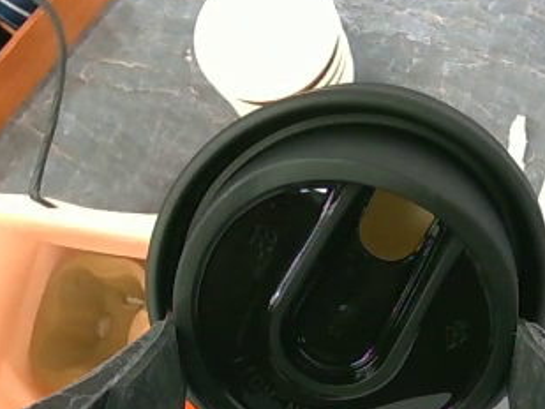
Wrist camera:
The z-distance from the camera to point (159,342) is 0.131 m.
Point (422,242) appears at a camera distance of 0.137 m.
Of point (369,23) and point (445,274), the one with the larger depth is point (369,23).
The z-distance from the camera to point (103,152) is 0.618 m.
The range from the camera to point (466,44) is 0.557 m.
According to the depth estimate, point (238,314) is 0.145 m from the camera.
